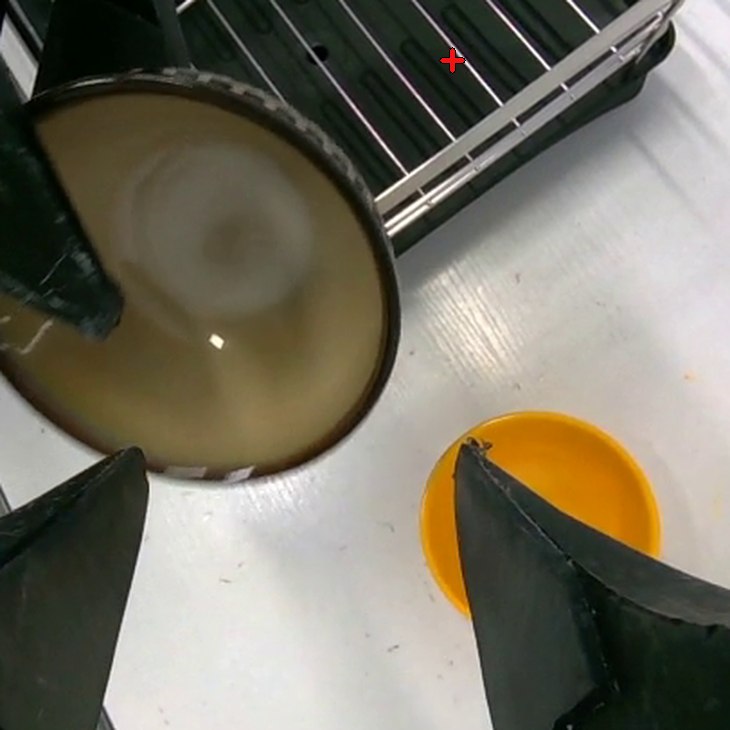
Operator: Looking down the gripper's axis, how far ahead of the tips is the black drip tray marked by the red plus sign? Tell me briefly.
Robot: 12.9 inches from the fingertips.
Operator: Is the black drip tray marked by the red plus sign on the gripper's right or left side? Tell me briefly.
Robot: Right, that's it.
